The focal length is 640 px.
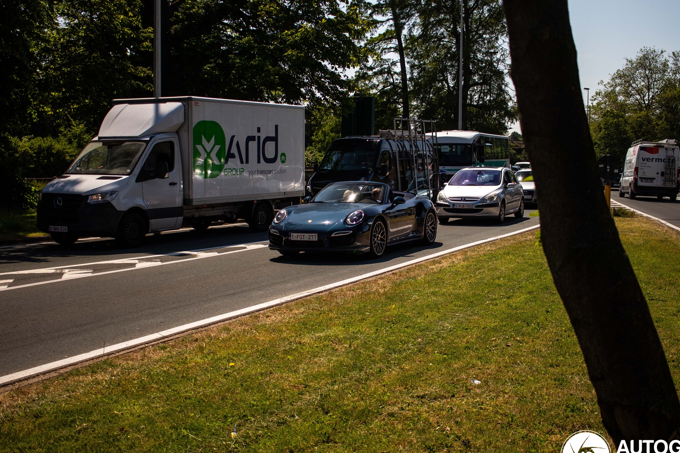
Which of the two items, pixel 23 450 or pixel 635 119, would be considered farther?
pixel 635 119

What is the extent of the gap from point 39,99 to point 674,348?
2036cm

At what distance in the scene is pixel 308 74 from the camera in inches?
989

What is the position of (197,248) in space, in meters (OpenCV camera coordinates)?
(-2.96, 0.47, 13.51)

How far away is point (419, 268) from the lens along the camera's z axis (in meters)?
10.1

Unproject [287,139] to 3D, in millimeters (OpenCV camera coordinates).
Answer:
(-1479, -2466, 18379)

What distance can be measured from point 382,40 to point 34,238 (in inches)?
1359

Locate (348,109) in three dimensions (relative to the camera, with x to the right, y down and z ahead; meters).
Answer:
(0.35, -4.80, 26.39)

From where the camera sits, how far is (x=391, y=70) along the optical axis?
4625 cm

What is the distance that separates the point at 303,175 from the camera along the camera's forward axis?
19221 millimetres

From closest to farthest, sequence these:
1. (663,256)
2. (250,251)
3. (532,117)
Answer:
(532,117)
(663,256)
(250,251)

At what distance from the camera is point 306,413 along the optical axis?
159 inches

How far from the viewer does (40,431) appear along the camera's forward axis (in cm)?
388

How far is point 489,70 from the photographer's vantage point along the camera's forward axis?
46.8m

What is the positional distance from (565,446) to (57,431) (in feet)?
9.58

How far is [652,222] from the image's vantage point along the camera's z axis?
1851cm

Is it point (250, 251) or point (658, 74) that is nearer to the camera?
point (250, 251)

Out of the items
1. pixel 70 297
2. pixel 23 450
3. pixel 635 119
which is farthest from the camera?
pixel 635 119

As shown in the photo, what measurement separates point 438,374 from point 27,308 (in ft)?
17.5

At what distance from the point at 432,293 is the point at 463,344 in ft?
7.36

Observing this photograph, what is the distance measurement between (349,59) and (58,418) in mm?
22666

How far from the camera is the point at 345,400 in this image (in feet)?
14.0

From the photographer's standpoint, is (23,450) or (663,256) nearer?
(23,450)
